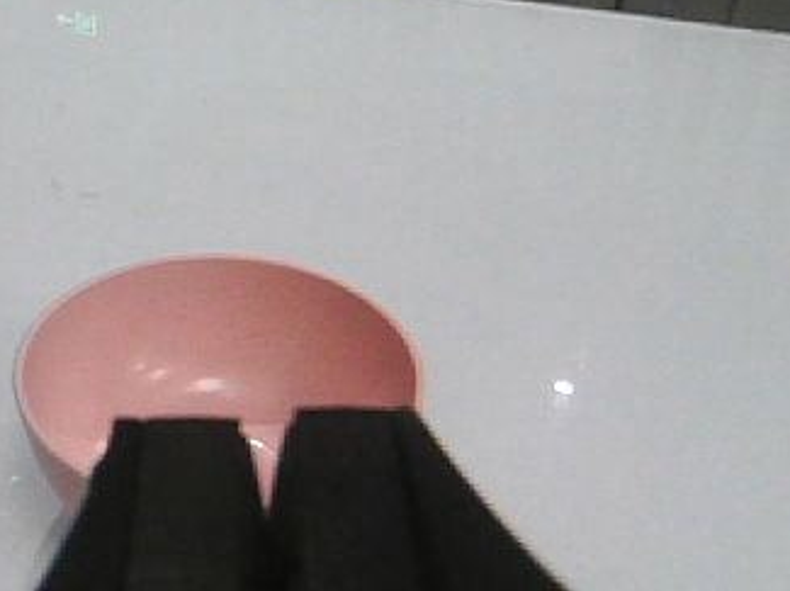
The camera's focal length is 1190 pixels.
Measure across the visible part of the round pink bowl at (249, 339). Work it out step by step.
Actual size: about 13.4 cm
Opposite edges: (15, 382), (418, 367)
Apparent size = sqrt((418 - 15)^2 + (382 - 367)^2) = 403 px
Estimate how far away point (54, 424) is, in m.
0.407
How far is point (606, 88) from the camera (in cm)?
75.1
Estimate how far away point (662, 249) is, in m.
0.578
